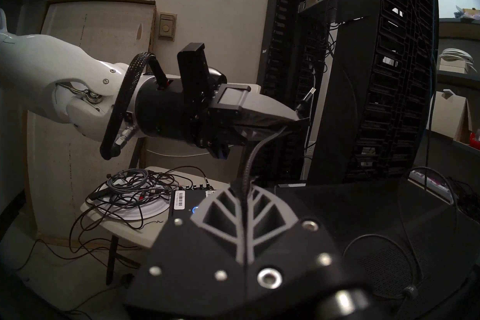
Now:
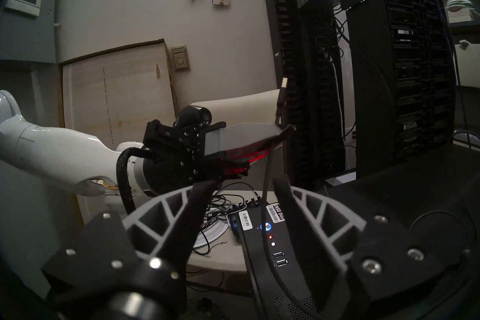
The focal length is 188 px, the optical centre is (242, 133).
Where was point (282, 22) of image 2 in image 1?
[278, 21]
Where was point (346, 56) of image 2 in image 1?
[328, 72]
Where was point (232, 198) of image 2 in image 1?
[181, 180]
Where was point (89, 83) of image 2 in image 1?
[68, 26]
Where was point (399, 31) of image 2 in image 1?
[384, 58]
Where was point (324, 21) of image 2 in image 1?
[318, 33]
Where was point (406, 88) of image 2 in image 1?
[374, 113]
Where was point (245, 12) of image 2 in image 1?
[245, 1]
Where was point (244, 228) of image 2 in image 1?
[175, 207]
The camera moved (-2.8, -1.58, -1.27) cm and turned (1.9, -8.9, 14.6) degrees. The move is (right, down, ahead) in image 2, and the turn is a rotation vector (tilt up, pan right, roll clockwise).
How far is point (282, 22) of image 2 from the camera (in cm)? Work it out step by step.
Match in image 1: (278, 21)
Lens distortion: too large to triangulate
Depth: about 96.6 cm
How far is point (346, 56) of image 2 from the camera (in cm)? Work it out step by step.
Match in image 1: (328, 72)
Lens distortion: too large to triangulate
Depth: about 111.8 cm
